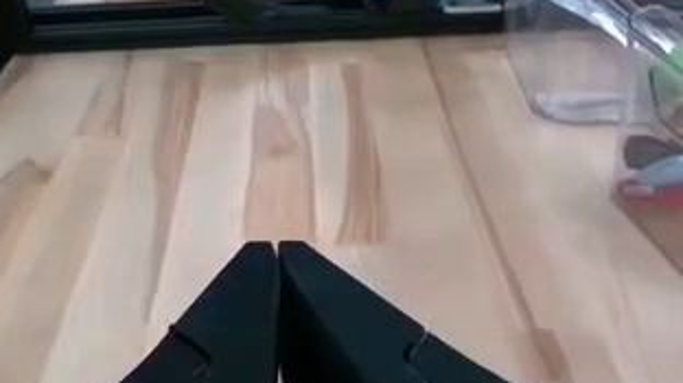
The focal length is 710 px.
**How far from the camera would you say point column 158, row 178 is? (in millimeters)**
465 millimeters

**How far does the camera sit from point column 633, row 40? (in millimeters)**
405 millimeters

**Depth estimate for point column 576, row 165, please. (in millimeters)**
484 millimeters

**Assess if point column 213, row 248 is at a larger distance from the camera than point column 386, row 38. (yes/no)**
no

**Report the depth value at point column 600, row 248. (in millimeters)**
417 millimeters

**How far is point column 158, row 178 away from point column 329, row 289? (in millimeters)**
396 millimeters

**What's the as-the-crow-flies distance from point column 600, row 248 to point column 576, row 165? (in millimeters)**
83 millimeters

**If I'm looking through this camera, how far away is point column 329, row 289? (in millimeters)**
89 millimeters

